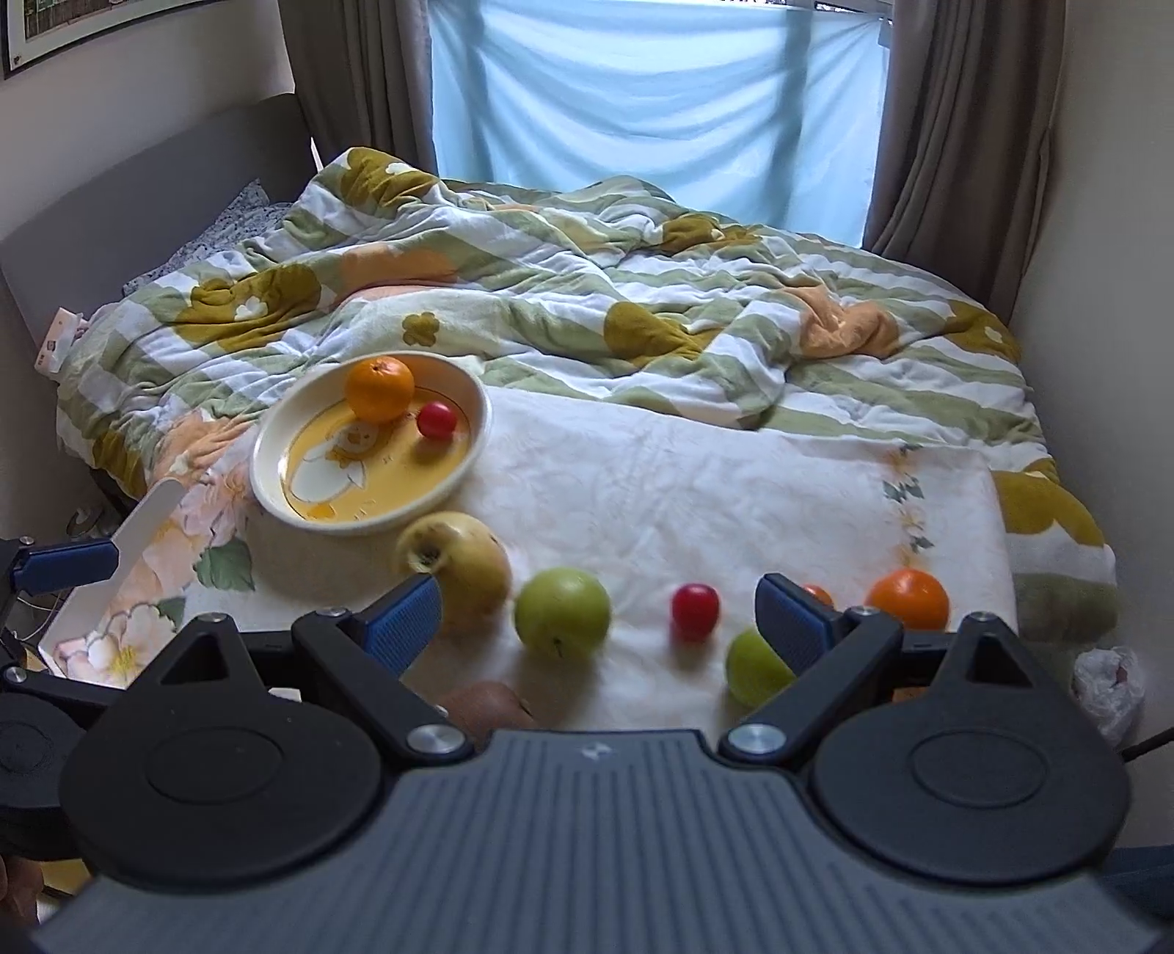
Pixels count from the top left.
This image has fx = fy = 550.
Which way does the red tomato seen at <695, 604> slide in the picture if it's pulled toward the small orange seen at <381, 385>, right or left? left
Which way should the small orange seen at <381, 385> be pushed to move it toward the nearest side edge of the photo, left or right? left
In a NumPy image array indexed as img[row, col] with row 0 at the top, is the row index of the red tomato seen at <695, 604> smaller than that of the small orange seen at <381, 385>? no
